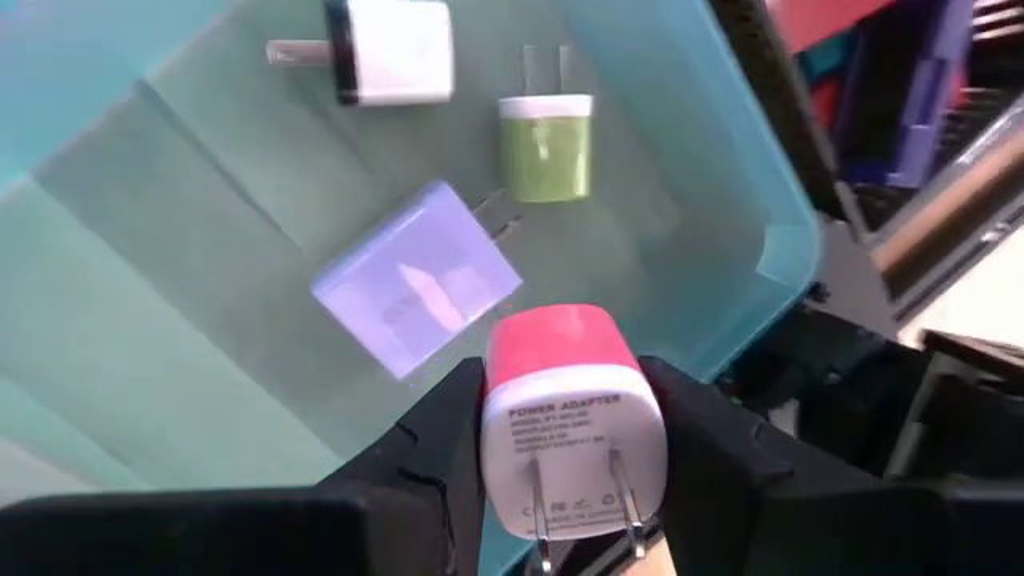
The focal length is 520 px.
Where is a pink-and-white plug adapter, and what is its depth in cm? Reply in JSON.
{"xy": [573, 453], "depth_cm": 8.1}
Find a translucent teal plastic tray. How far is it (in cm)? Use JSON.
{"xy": [197, 178], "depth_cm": 16.6}
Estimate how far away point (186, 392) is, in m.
0.186
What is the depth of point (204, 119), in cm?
16.3
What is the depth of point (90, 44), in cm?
15.2
